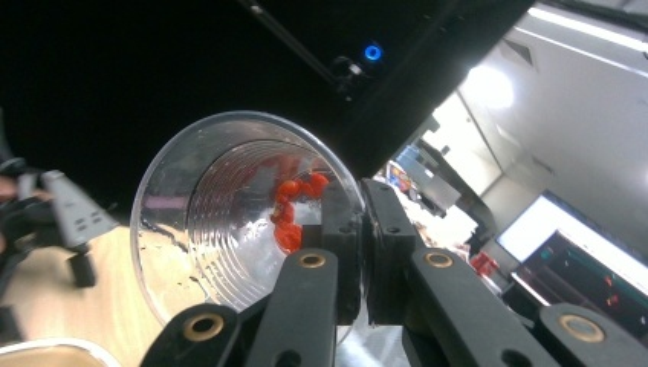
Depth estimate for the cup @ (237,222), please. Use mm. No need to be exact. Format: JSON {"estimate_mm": 167}
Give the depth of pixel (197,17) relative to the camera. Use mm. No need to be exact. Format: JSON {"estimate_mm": 1062}
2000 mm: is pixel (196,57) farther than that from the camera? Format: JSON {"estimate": false}
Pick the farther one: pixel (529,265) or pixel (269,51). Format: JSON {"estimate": "pixel (529,265)"}
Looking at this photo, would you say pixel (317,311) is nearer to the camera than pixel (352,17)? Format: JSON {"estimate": true}
